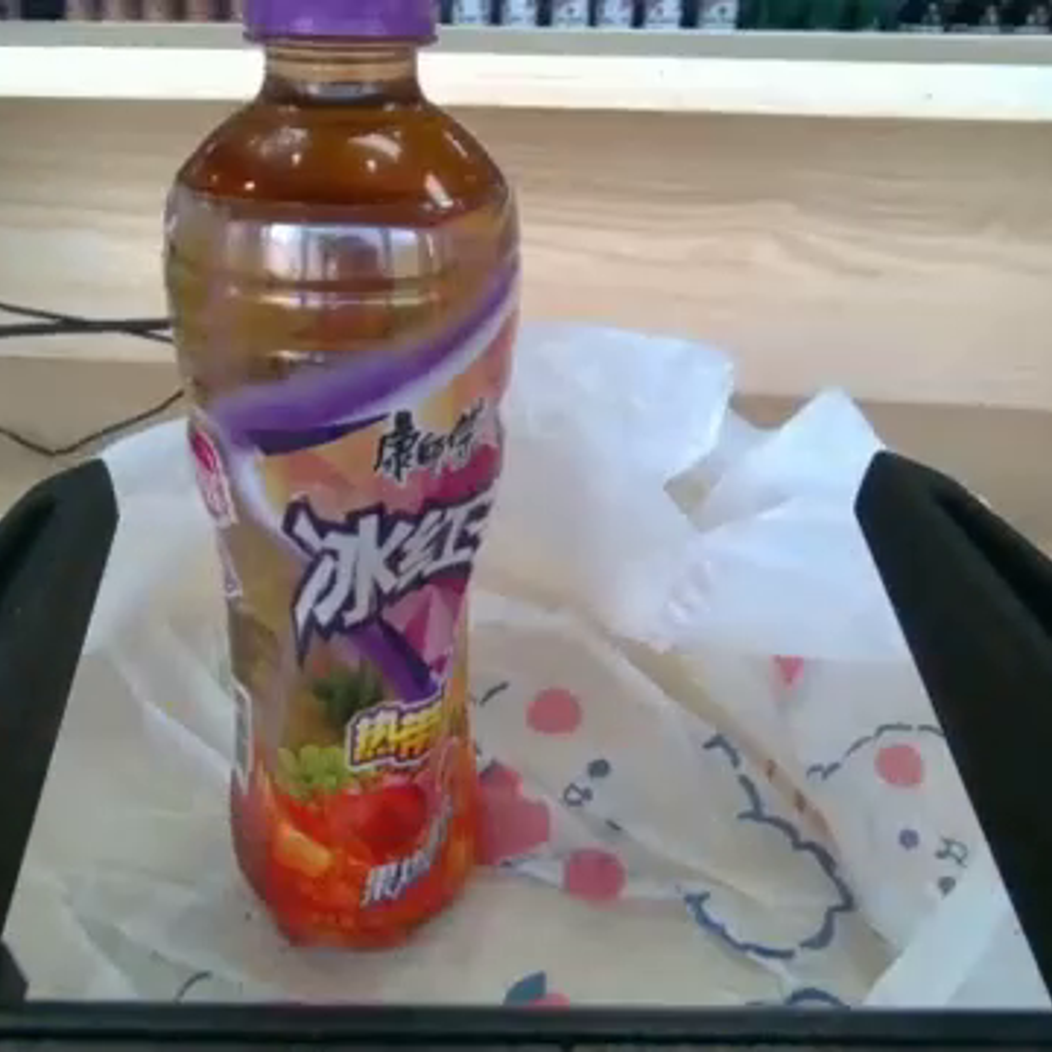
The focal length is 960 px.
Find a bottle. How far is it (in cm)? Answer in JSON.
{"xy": [346, 527], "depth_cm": 16.6}
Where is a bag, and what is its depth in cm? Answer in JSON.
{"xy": [778, 790], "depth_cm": 27.1}
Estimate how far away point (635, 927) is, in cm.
24.5
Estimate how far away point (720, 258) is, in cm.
47.9
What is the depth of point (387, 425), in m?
0.16
